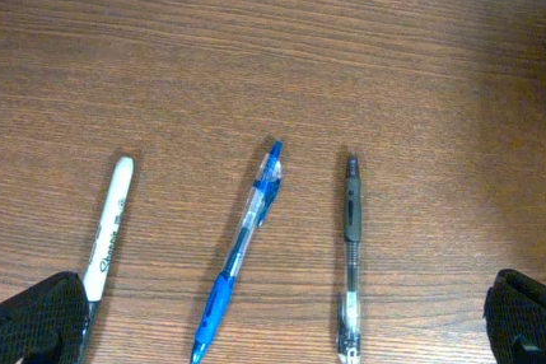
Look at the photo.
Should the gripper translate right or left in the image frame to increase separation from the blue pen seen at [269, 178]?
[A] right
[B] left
[A] right
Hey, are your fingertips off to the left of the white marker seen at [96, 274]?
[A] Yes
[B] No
[B] No
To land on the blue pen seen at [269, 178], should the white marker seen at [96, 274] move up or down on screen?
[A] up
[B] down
[A] up
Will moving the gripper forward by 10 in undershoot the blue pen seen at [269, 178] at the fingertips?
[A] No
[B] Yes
[A] No
